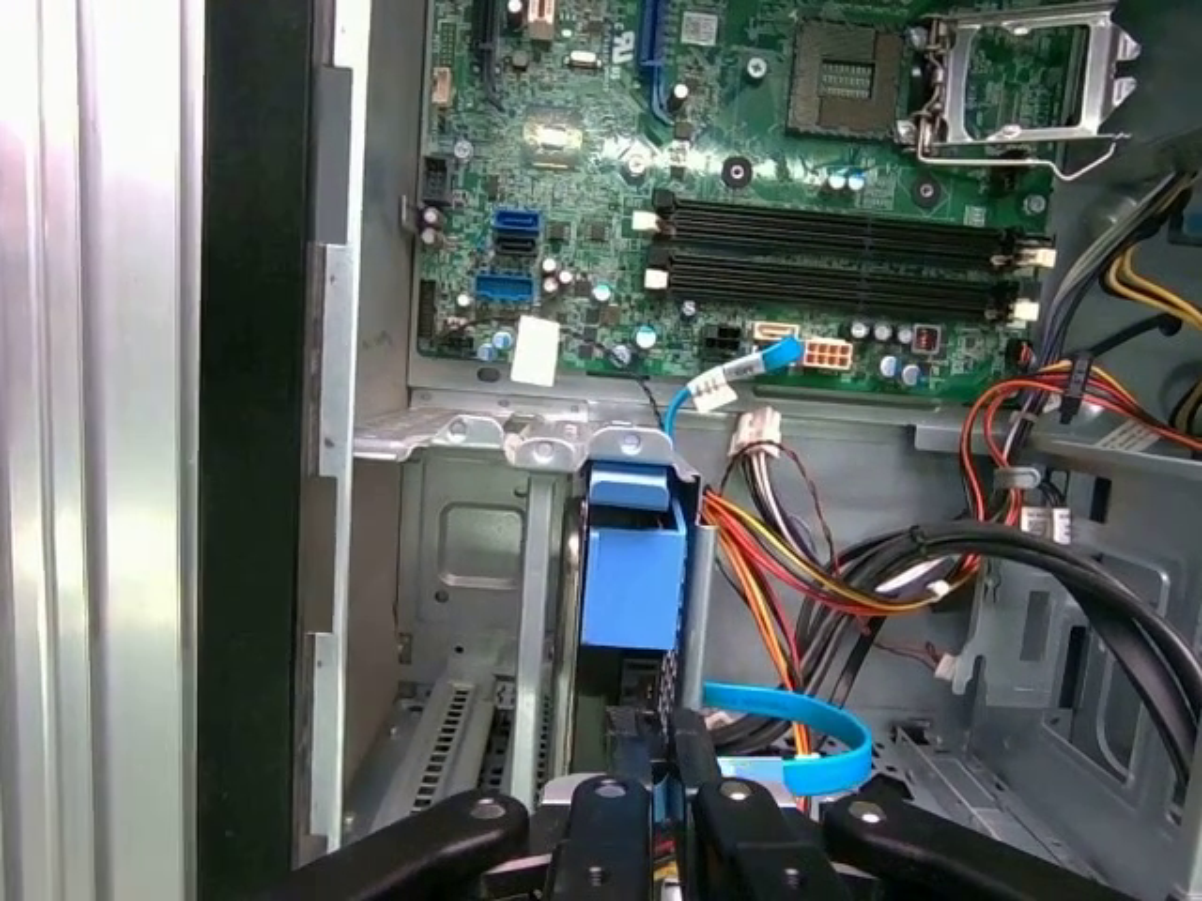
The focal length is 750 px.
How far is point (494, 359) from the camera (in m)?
0.290
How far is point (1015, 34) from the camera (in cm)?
28.3
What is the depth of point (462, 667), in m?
0.321
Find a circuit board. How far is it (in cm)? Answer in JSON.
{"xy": [583, 117], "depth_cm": 28.3}
